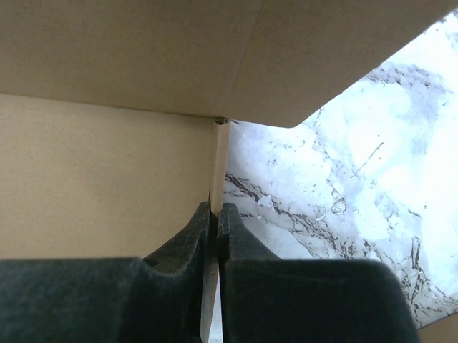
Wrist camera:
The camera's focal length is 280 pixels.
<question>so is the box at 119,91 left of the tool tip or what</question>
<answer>Yes.</answer>
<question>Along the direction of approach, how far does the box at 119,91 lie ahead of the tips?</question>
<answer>1.3 centimeters.</answer>
